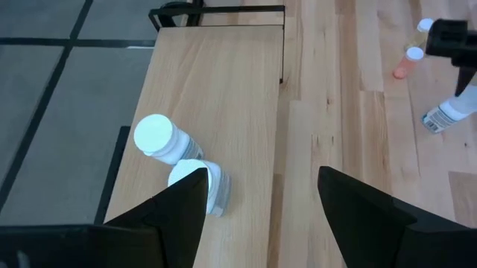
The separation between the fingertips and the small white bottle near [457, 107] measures 40.5 centimetres.
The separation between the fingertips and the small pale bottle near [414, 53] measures 44.7 centimetres.
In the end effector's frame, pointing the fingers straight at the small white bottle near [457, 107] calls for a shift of 31.3 centimetres to the right and 2.5 centimetres down.
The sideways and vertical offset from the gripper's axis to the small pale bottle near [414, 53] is 28.7 centimetres to the right and 5.1 centimetres up.
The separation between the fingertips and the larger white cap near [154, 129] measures 14.7 centimetres.
